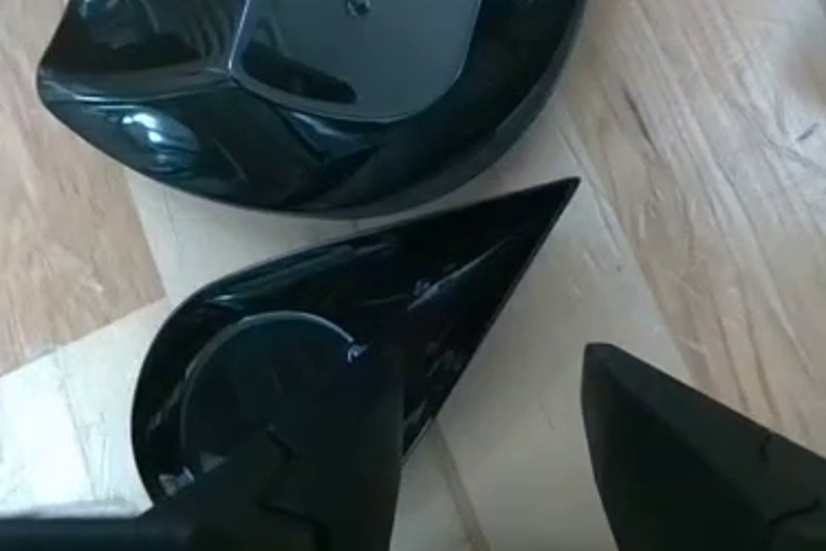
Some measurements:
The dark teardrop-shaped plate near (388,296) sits 11 cm from the camera.
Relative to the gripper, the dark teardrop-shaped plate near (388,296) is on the left.
